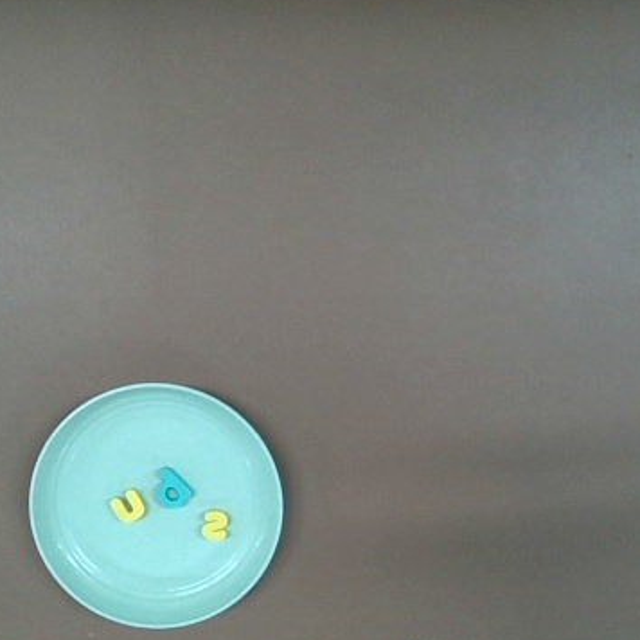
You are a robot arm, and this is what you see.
The span of the blue plate located at (160, 570) from edge to edge is 19.8 cm.
The estimated depth of the blue plate located at (160, 570) from the camera is 57.3 cm.
